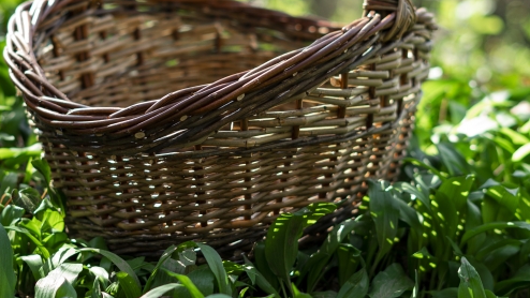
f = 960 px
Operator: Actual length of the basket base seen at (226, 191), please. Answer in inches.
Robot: I'd say 12.3 in.
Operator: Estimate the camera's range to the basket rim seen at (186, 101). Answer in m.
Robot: The camera is 0.802 m from the basket rim seen at (186, 101).
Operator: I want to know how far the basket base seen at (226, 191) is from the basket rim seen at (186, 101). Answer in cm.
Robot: Roughly 11.6 cm in a straight line.
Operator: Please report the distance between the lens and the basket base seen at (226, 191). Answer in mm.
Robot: I'd say 874 mm.
